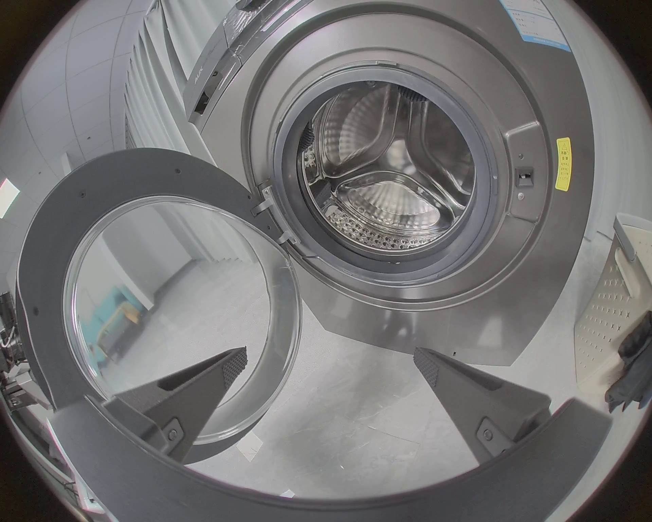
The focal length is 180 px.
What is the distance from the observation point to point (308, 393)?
1.554ft

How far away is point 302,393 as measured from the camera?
1.566 feet

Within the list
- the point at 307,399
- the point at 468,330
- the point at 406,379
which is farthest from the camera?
the point at 307,399

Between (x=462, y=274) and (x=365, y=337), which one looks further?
(x=365, y=337)

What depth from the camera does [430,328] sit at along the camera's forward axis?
1.016 ft

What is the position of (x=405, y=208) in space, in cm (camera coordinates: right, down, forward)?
(22.3, -14.9, 46.5)

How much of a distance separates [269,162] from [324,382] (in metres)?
0.592

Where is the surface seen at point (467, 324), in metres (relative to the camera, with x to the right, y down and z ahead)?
(0.249, 0.113, 0.252)

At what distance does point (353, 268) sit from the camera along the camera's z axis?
332 millimetres

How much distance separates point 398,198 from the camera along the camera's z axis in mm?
469

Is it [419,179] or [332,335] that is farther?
[332,335]

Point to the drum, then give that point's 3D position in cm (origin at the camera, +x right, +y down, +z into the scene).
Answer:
(393, 170), at (18.1, -24.5, 43.4)

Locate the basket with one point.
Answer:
[612, 299]

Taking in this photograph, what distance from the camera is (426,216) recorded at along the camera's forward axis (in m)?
0.442

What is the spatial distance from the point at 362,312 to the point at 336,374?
26.2cm

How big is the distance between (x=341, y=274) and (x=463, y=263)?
213mm

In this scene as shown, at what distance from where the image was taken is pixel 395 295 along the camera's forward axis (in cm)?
30.1

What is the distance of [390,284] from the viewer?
0.288m

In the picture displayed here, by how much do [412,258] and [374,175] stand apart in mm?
301
